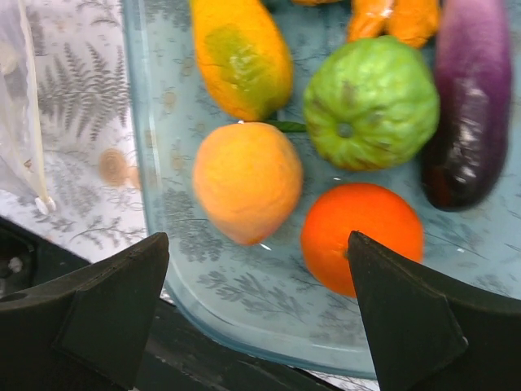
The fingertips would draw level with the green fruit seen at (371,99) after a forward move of 5.6cm.
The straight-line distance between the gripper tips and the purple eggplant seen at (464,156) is 12.4cm.
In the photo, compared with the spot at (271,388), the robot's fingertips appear higher.
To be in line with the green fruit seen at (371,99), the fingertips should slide 5.5cm right.
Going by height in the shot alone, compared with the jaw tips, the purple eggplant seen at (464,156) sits higher.
